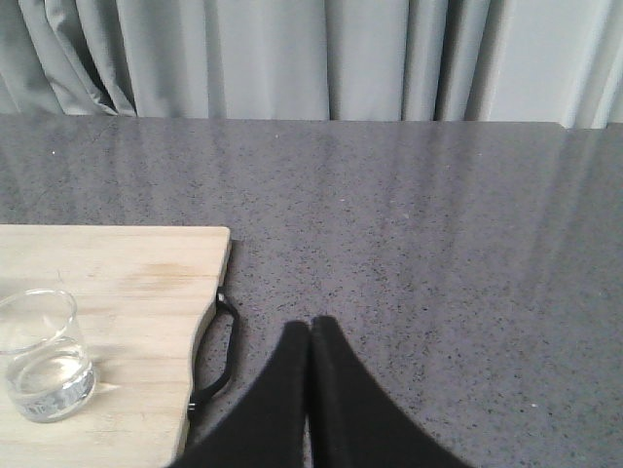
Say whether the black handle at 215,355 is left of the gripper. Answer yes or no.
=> Yes
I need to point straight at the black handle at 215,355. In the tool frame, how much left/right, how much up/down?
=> Left 6.9 centimeters, down 13.6 centimeters
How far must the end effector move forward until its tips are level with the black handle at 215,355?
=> 18.7 centimeters
